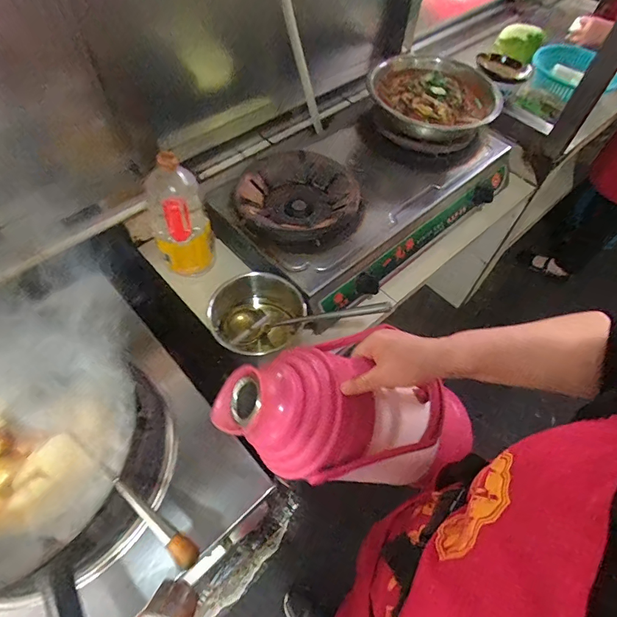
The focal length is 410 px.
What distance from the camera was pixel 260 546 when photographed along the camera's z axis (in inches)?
47.94

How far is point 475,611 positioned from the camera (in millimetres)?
247

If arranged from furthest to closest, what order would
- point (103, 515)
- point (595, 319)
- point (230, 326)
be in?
point (230, 326), point (103, 515), point (595, 319)

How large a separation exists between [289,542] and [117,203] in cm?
105.8

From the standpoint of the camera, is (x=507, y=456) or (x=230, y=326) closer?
(x=507, y=456)

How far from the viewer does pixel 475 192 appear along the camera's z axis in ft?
3.436

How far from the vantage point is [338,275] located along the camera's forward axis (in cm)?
82.4

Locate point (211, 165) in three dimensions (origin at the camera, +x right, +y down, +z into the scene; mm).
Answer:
(-265, -392, 1138)

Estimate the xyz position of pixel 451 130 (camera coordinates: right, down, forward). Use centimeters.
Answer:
(32.1, -40.0, 92.9)

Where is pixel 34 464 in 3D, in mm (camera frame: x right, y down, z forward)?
(-400, 228, 606)

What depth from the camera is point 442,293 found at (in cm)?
172.6

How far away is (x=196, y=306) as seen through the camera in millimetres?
889

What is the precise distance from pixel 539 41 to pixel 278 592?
1686mm

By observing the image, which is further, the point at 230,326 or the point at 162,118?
the point at 162,118

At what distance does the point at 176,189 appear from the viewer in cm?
75.0

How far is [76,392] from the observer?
593 millimetres

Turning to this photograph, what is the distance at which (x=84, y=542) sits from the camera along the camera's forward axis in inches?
22.00

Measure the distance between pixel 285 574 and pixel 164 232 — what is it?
100.4cm

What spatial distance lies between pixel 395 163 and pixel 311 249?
0.328 metres

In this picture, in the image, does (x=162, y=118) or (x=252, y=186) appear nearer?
(x=252, y=186)

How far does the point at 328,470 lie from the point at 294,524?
3.013 feet

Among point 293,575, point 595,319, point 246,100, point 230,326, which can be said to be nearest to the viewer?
point 595,319

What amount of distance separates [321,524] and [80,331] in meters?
0.971
